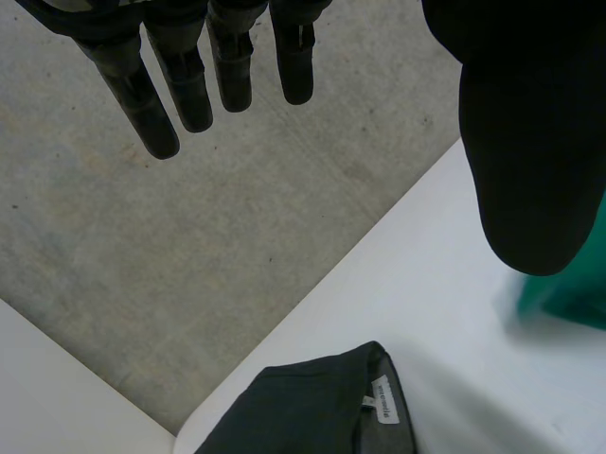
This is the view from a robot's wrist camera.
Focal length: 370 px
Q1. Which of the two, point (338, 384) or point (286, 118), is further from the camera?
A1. Looks like point (286, 118).

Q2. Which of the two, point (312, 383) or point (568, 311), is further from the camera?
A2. Looks like point (312, 383).

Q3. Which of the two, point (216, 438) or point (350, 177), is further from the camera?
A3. Looks like point (350, 177).

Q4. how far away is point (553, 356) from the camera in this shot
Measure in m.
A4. Close to 0.262 m.

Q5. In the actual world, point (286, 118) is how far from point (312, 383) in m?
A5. Close to 0.489 m.

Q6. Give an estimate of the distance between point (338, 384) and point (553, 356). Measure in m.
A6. I get 0.173 m.

